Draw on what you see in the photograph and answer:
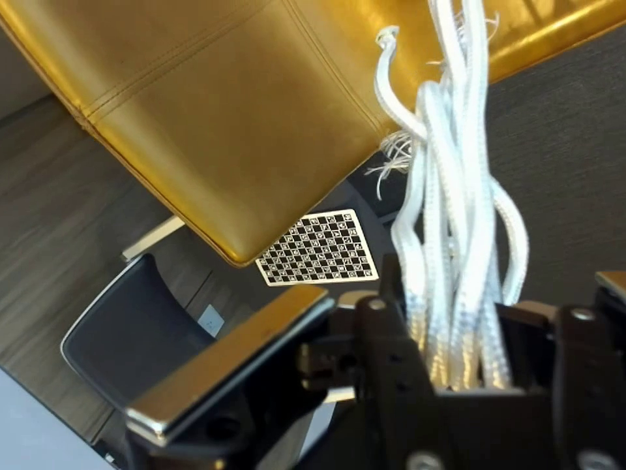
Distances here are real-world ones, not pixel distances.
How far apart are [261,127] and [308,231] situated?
0.598m

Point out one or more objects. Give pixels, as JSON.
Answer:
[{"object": "ropes", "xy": [463, 196]}]

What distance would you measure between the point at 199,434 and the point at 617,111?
1.472 metres

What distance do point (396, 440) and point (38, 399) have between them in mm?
1199

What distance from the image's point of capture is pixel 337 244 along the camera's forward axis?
1.044 metres

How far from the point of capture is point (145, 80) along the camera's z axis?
40.2 centimetres

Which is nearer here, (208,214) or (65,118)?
(208,214)

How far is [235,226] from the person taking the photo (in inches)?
16.81

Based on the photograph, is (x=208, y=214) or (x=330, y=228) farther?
(x=330, y=228)

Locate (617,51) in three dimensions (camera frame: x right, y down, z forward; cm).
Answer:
(75.3, -45.4, 118.3)

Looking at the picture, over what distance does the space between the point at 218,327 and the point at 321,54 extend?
1.148 meters

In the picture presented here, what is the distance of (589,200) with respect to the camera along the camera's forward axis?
4.661 ft

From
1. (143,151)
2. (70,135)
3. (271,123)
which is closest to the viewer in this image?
(143,151)

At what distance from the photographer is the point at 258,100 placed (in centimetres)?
47.2

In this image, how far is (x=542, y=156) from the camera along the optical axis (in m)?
1.393

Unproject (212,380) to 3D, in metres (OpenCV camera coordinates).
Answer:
(-0.020, 0.030, 0.098)

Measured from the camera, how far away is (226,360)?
0.105m

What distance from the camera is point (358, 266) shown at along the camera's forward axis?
3.477 feet
